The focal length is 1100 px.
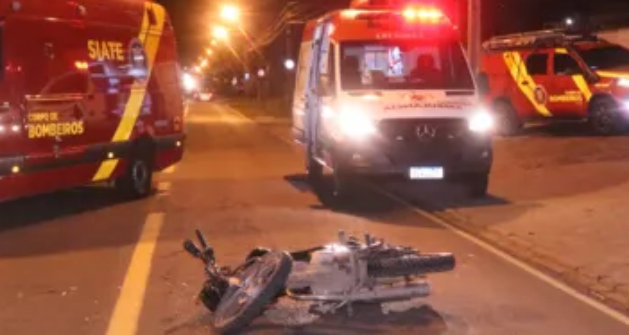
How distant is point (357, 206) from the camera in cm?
1520

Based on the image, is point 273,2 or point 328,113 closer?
point 328,113

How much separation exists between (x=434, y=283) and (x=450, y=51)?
704 cm

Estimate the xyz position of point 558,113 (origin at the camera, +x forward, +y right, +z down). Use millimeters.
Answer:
(25858, 5702, -1264)

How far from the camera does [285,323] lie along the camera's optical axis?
790cm

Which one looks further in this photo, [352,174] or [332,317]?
[352,174]

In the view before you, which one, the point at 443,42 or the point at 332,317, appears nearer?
the point at 332,317

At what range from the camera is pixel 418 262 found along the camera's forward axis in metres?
8.31

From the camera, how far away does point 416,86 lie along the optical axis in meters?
15.6

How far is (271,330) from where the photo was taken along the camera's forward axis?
7.87 meters

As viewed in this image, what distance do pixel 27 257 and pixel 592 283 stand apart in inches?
216

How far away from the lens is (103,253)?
1124 cm

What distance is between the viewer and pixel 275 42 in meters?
76.8

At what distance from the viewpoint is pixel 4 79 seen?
40.9ft

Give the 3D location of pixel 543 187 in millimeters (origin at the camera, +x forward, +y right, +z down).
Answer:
(16730, 3469, 295)

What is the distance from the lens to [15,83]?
1267 cm

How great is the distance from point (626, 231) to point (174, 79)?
321 inches

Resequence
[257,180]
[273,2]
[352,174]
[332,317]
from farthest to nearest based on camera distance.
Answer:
1. [273,2]
2. [257,180]
3. [352,174]
4. [332,317]

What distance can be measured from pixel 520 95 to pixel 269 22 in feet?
148

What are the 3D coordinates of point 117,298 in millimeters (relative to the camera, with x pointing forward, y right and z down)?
(8936, -1613, 1069)

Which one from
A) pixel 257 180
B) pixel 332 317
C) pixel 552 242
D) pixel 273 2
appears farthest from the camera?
pixel 273 2

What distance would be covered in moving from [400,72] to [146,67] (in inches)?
150

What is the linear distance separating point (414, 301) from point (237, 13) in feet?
193
